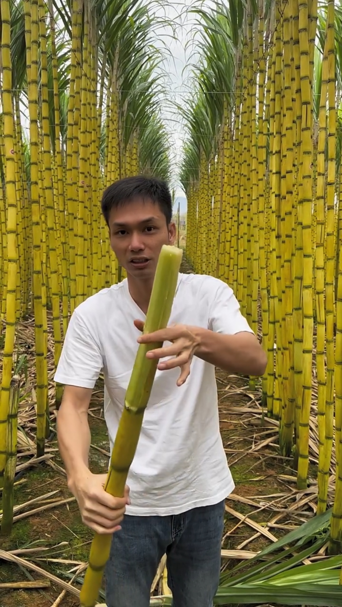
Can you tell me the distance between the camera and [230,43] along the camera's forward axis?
3.47 meters

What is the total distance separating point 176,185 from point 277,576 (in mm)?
17021

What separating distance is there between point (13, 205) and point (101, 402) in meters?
1.46

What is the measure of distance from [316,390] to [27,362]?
1.96m

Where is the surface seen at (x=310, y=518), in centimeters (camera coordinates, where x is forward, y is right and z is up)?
(172, 54, -83)

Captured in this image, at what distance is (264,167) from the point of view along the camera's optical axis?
2.47 meters

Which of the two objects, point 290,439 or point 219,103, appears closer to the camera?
point 290,439

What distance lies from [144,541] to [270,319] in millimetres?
1604

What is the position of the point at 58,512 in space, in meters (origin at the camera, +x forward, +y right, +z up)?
(1.77, -0.45, -0.83)

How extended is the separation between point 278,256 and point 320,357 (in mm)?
622

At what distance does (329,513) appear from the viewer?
1.54m

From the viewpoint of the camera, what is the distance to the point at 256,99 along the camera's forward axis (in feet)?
10.0

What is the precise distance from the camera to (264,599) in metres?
1.18

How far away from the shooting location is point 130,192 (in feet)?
2.88

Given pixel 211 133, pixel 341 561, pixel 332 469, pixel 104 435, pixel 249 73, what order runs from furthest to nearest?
pixel 211 133, pixel 249 73, pixel 104 435, pixel 332 469, pixel 341 561

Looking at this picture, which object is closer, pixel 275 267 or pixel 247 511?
pixel 247 511

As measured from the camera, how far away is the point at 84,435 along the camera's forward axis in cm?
81

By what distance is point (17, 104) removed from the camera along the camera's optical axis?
139 inches

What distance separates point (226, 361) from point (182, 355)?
0.16m

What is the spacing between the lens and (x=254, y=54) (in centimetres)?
271

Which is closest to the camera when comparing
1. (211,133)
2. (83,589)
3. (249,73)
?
(83,589)

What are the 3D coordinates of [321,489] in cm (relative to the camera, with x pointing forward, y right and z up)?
(159, 54, -67)

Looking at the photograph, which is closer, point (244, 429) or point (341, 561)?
point (341, 561)
